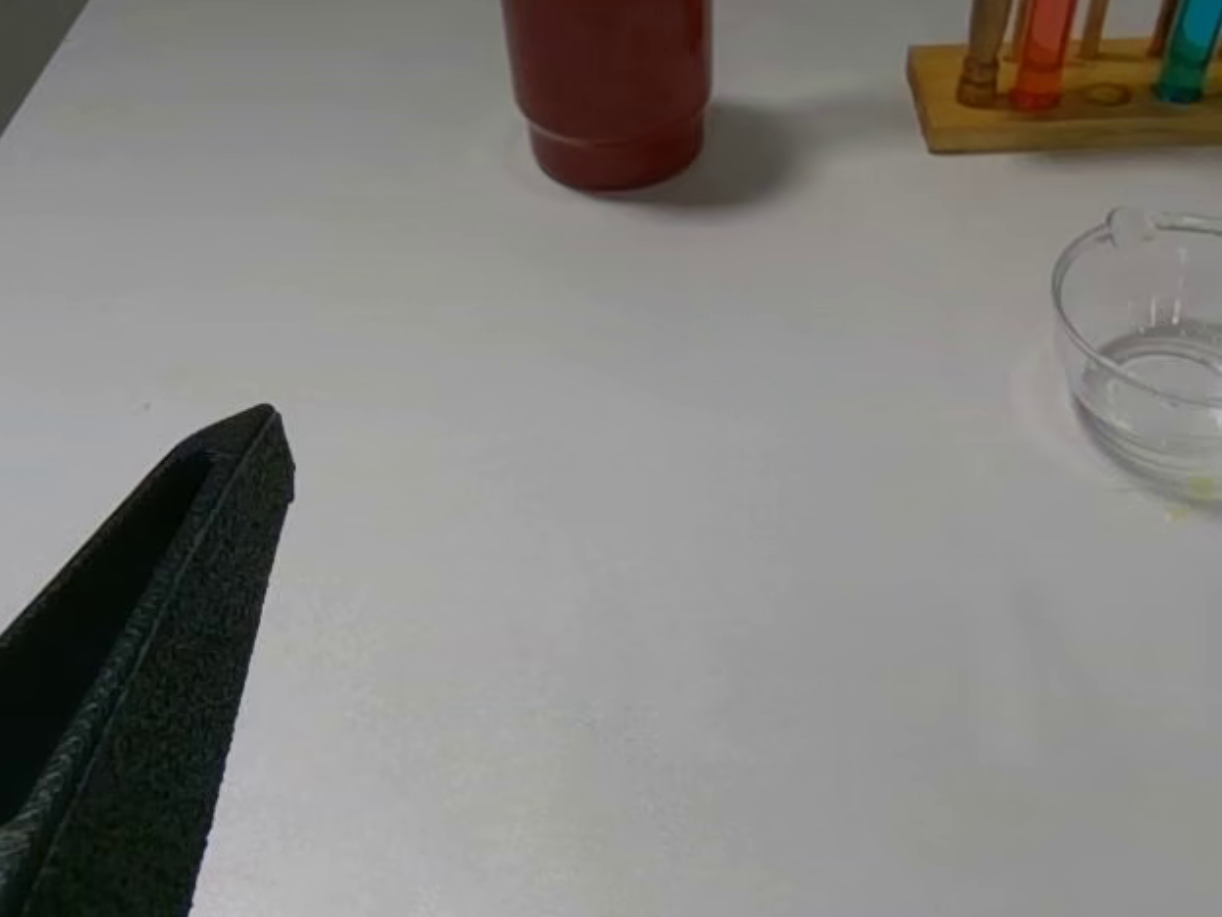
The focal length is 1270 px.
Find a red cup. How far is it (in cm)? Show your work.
Pixel: (606, 20)
Opposite edges: (506, 36), (709, 36)
Size in pixels = 709 - 506 = 203 px
Actual size ≈ 7.3 cm
Depth = focal length · actual size / size in pixels = 1270 · 7.3 / 203 = 45.7 cm
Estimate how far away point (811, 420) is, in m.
0.40
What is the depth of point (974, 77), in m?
0.49
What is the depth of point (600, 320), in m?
0.44
